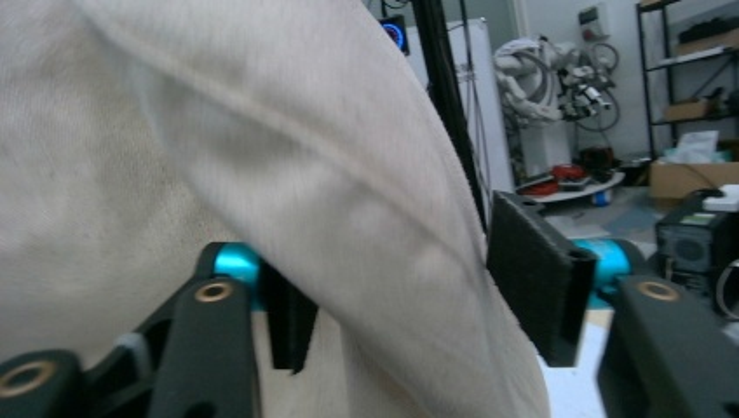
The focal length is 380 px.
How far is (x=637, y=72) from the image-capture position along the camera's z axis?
2818 millimetres

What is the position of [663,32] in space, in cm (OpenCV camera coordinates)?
(210.7, -126.9, 270.3)

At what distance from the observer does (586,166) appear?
2.922 meters

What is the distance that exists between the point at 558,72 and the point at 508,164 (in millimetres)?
1096

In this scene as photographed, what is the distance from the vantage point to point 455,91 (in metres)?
1.282

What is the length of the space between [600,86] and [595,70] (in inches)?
5.58

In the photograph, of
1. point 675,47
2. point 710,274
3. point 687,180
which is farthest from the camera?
point 675,47

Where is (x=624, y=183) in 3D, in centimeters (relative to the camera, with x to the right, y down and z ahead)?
(198.3, -19.3, 292.8)

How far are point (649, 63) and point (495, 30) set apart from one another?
120.6 cm

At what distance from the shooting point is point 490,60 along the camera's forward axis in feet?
7.488

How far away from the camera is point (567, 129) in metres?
3.127

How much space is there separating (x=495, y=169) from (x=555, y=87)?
0.985 meters

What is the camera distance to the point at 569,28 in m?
3.155

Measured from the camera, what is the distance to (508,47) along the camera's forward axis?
2830mm

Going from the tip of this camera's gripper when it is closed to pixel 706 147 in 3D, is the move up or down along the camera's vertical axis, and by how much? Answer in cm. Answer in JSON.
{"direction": "up", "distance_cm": 35.7}

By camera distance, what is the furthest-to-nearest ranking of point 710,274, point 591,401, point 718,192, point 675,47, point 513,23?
point 513,23
point 675,47
point 718,192
point 710,274
point 591,401

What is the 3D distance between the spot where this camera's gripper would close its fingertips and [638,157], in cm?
351.4

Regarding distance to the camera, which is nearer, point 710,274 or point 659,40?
point 710,274

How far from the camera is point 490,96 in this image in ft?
7.601

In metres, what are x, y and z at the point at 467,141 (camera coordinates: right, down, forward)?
(0.341, -0.232, 1.320)

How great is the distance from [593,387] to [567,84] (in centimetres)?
296.7

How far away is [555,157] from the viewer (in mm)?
2951

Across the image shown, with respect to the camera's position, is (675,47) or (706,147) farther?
(675,47)

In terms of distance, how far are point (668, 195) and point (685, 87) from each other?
1.044 metres

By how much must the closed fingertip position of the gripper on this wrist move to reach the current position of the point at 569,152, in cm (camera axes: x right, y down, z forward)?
(161.5, -46.5, 296.5)
